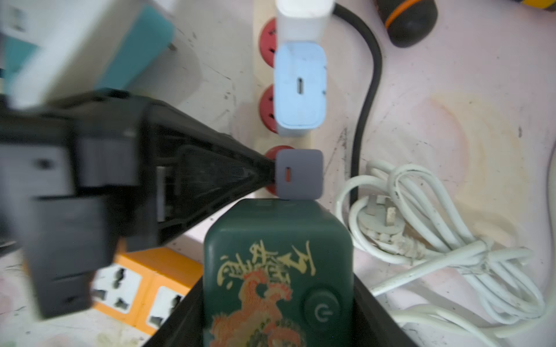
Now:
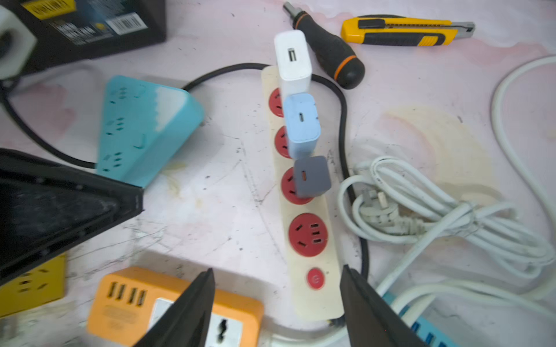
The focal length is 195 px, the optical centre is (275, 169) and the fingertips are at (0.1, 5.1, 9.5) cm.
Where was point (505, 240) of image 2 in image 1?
[505, 290]
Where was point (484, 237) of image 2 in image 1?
[483, 281]
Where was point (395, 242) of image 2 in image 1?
[385, 260]
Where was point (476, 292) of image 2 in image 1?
[445, 319]
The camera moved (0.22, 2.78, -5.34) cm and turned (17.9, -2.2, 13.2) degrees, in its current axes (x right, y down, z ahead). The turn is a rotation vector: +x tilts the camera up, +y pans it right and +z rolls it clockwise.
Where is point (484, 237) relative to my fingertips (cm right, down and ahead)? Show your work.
Same point in image 1: (483, 281)
Lens distortion: small
Without the rotation = (483, 281) rotated by (-17.9, 2.2, -13.2) degrees = (587, 317)
Disparity in x = 587 - 484 = 103 px
Pixels from centre = 587 - 275 = 312 px
Depth = (focal length * move right - pixels from centre * move ahead) / disparity = (195 * 0.22 - 312 * (-5.34)) / 103 = (42.9 - (-1666.08)) / 103 = 1708.98 / 103 = 16.6 cm
Right of the camera ~ 17.9 cm
Down from the camera ~ 5.4 cm
From the fingertips = (right, down, depth) - fingertips = (17.9, 5.4, 16.6) - (0.1, 5.1, 9.5) = (17.8, 0.3, 7.1) cm
Between the fingers? no
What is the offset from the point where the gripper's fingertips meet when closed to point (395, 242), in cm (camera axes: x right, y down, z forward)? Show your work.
Same point in image 1: (385, 260)
Lens distortion: small
Without the rotation = (385, 260) rotated by (-17.9, 2.2, -13.2) degrees = (450, 315)
Disparity in y = 315 - 242 = 73 px
Pixels from centre = 315 - 169 = 146 px
Depth = (focal length * move down - pixels from centre * move ahead) / disparity = (195 * 2.78 - 146 * (-5.34)) / 73 = (542.1 - (-779.64)) / 73 = 1321.74 / 73 = 18.1 cm
Right of the camera ~ 11.2 cm
Down from the camera ~ 6.3 cm
From the fingertips = (right, down, depth) - fingertips = (11.2, 6.3, 18.1) - (0.1, 5.1, 9.5) = (11.1, 1.2, 8.6) cm
Between the fingers? no
